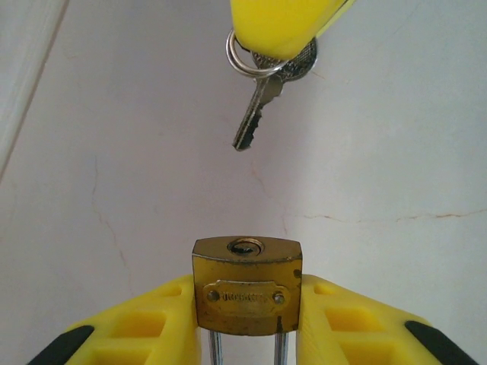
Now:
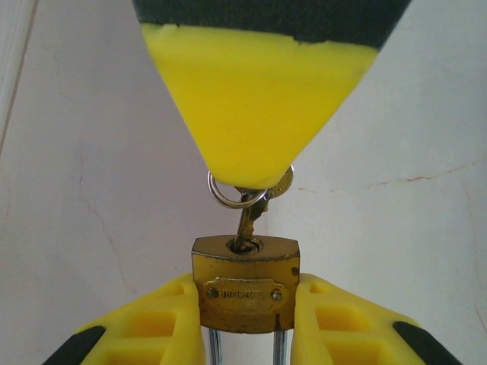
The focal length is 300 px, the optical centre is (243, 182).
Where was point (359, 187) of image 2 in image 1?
[387, 219]
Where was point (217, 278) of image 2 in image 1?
moved
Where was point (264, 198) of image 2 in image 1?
moved
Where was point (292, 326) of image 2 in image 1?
on the gripper
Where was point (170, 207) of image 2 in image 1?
[188, 226]
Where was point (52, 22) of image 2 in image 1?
[77, 34]
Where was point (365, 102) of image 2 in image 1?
[395, 136]
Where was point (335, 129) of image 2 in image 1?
[364, 161]
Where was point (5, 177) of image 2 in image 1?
[12, 182]
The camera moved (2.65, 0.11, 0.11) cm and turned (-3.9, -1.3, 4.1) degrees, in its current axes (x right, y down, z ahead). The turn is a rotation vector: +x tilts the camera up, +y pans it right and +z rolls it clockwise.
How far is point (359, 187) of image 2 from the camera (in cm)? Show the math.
Match in image 1: (387, 219)
Lens distortion: small
Without the rotation = (387, 219) rotated by (3.9, 1.3, -4.1) degrees = (396, 188)
Disparity in x = 396 - 359 = 37 px
Pixels from centre = 396 - 243 = 153 px
Depth = (focal length * move right - pixels from centre * move ahead) / disparity = (300 * 2.65 - 153 * 0.11) / 37 = (795 - 16.83) / 37 = 778.17 / 37 = 21.0 cm
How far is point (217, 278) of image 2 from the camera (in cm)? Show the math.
Match in image 1: it moved, so can't triangulate
Depth ~ 8.0 cm
